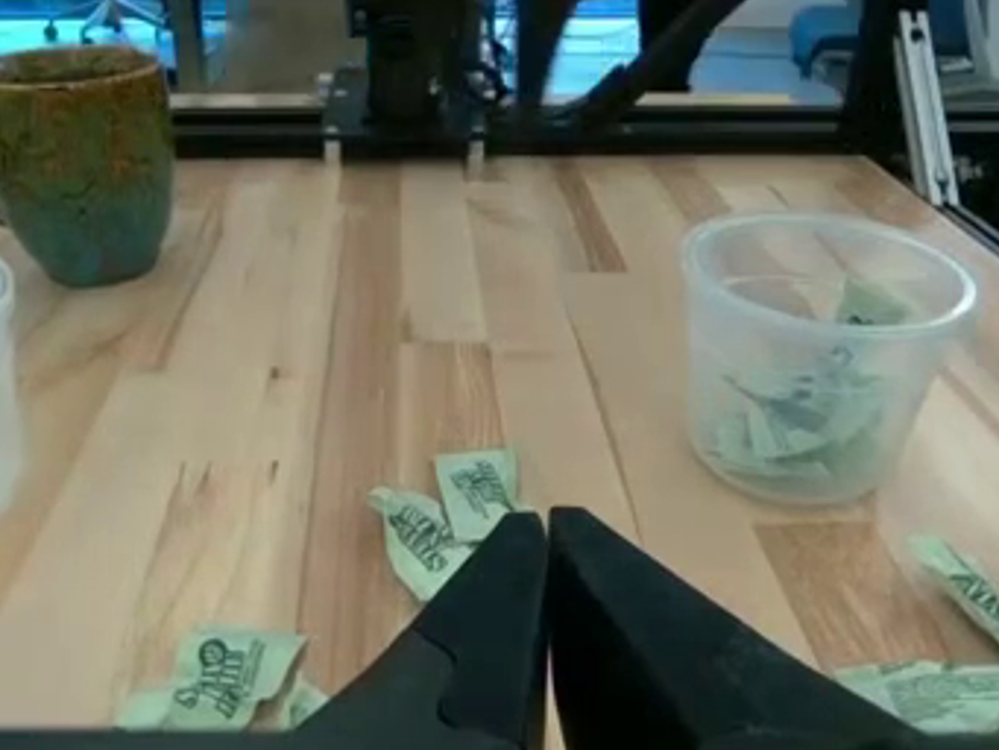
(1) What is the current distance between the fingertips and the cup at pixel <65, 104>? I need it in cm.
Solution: 44.6 cm
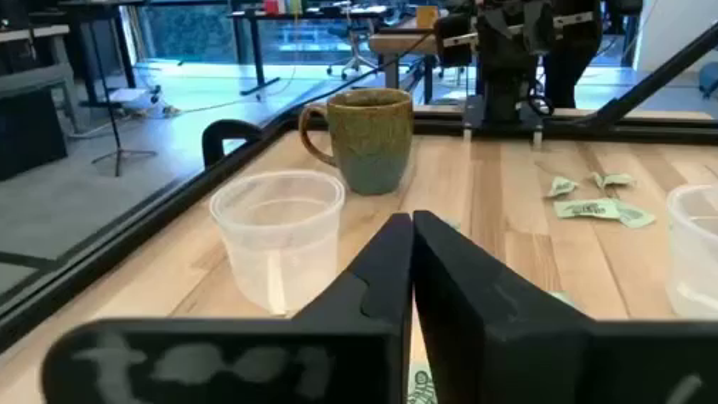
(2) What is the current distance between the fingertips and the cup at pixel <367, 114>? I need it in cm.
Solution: 42.7 cm
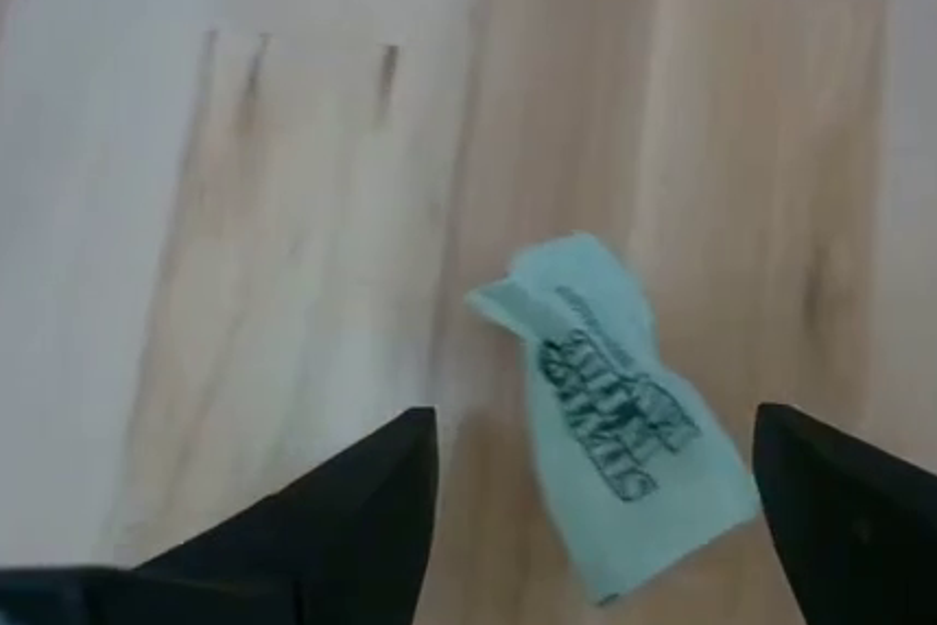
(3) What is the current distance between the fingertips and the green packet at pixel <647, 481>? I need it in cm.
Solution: 2.1 cm
